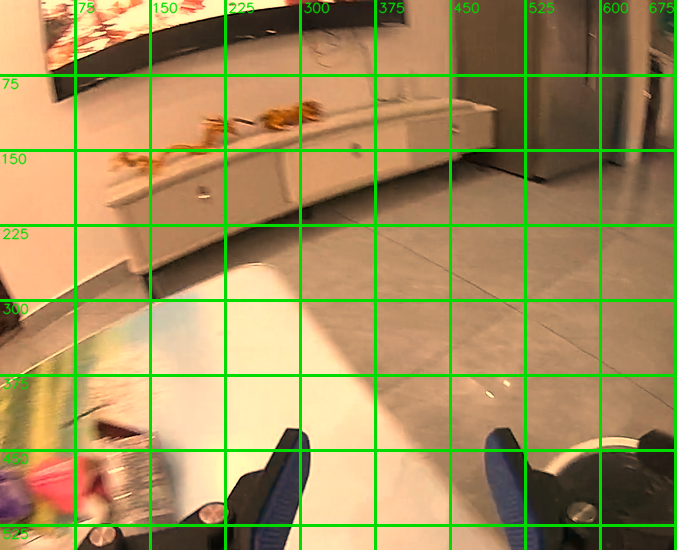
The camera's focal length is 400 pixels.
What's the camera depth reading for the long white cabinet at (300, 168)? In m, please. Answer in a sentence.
From where the picture was taken, the long white cabinet at (300, 168) is about 1.50 m away.

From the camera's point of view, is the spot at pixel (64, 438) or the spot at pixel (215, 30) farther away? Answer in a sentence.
When the spot at pixel (215, 30) and the spot at pixel (64, 438) are compared by camera distance, the farther is the spot at pixel (215, 30).

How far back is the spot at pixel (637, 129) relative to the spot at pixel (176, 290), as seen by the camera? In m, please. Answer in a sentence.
The spot at pixel (637, 129) sits deeper in the scene than the spot at pixel (176, 290), by 0.67 m.

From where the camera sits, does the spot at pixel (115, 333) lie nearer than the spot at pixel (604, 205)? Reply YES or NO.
YES.

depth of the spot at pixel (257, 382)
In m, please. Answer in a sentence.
Along the camera's viewing axis, the spot at pixel (257, 382) is 0.29 m out.

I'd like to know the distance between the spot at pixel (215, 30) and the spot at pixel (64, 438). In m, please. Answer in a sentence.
Between the spot at pixel (215, 30) and the spot at pixel (64, 438), the distance is 1.50 m.

